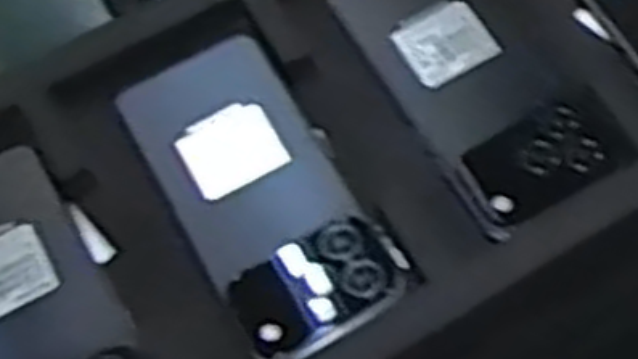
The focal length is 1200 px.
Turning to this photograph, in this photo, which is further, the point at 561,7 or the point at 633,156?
the point at 561,7

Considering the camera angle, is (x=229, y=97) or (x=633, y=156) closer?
(x=633, y=156)

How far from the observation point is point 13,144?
1.924ft

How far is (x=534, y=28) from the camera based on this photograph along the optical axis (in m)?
0.596

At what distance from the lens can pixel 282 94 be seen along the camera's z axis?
1.936 ft

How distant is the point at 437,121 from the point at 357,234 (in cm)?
7.1

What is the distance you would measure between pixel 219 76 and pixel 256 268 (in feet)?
0.333

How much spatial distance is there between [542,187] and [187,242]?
0.163 m

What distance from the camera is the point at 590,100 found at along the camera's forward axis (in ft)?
1.853

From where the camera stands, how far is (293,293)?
54.3 centimetres

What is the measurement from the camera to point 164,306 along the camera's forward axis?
54.5 centimetres

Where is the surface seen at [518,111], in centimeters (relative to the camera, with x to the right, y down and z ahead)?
(9.5, -3.2, 57.2)

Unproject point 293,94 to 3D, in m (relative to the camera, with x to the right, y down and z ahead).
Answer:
(-0.012, -0.041, 0.590)

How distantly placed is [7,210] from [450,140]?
0.204 meters

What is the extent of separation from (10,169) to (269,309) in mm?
141

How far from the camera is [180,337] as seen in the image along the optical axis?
538 mm

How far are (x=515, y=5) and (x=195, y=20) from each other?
160 mm

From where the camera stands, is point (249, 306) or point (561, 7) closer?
point (249, 306)

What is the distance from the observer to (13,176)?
579 millimetres

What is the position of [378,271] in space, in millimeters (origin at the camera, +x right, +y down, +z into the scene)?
(27, 41, 540)

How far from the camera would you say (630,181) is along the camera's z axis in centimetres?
53.1
